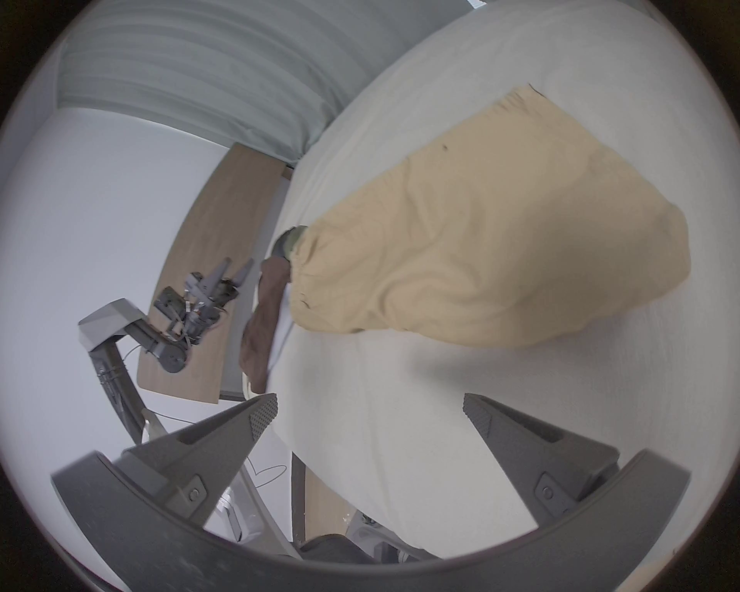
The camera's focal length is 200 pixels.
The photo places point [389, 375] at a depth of 8.5 inches.
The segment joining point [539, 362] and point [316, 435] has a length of 12.8 inches.
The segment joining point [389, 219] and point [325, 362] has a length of 9.5 inches.
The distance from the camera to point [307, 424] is 12.2 inches.
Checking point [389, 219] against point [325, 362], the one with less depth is point [389, 219].
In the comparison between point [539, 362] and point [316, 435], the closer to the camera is point [539, 362].
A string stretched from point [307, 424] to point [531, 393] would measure 13.4 inches.
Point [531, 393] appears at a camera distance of 4.3 inches.
